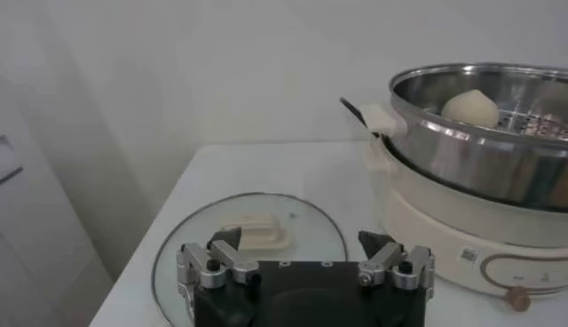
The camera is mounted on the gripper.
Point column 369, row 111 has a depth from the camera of 406mm.
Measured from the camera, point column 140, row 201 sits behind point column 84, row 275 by 141mm.
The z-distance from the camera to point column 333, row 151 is 698mm.
